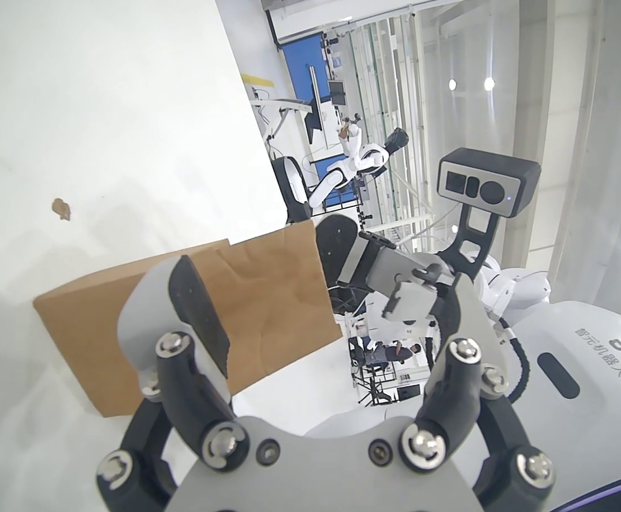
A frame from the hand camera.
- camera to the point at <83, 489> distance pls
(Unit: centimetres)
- Around 13.1 centimetres.
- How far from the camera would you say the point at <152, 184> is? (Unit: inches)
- 9.9 inches or so.
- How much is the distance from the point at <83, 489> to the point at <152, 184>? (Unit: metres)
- Roughly 0.225 metres.
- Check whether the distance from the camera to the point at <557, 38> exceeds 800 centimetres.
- no
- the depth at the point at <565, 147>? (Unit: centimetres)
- Approximately 395.7 centimetres.
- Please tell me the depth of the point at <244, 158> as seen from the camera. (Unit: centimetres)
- It's 51.5 centimetres away.
